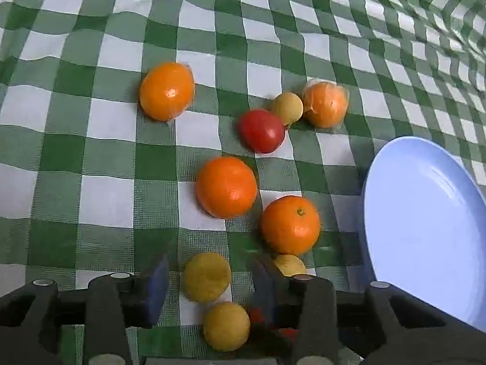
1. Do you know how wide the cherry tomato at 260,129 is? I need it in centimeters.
3.4
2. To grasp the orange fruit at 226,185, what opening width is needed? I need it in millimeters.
38
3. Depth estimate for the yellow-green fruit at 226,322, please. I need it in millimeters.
178
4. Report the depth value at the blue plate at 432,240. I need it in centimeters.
27.5
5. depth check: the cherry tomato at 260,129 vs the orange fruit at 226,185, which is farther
cherry tomato
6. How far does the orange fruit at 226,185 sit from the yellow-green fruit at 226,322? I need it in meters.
0.080
